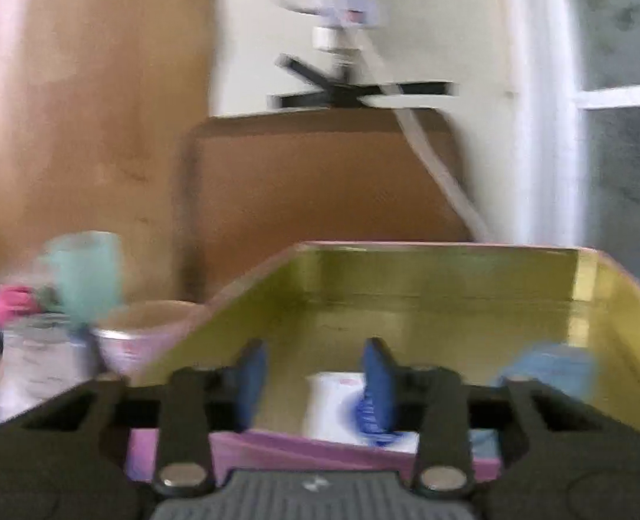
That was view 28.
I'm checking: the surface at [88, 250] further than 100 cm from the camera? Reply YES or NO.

NO

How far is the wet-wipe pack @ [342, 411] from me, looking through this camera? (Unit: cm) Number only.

23.3

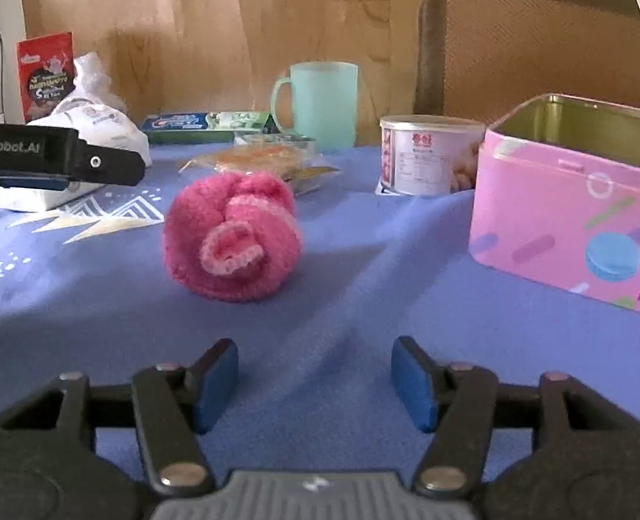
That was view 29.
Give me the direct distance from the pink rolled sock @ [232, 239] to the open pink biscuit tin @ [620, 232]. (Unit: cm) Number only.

17.3

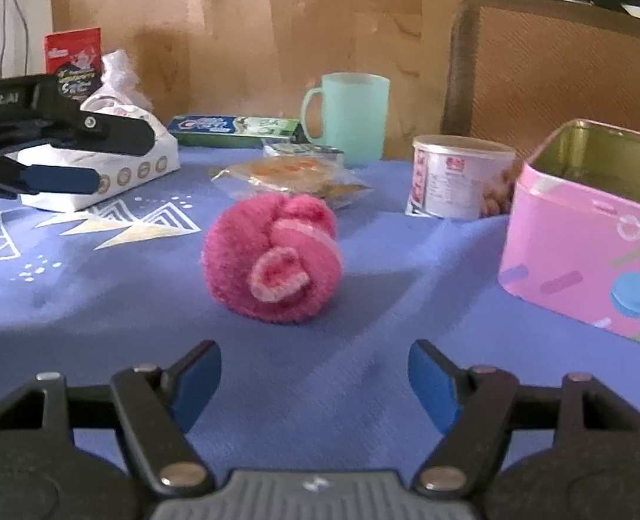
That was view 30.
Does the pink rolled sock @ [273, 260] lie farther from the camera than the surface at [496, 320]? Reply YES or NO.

NO

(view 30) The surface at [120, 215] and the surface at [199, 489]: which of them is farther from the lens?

surface at [120, 215]

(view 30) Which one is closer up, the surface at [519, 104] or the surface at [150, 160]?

surface at [150, 160]

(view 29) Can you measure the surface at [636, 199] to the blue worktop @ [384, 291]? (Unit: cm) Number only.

12.6

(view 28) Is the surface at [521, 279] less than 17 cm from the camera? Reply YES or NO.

NO

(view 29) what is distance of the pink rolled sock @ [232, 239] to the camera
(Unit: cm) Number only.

17.3

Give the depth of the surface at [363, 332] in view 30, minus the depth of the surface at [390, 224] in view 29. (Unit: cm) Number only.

-7.3

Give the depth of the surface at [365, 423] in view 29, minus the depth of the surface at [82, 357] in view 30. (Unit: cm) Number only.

-4.0

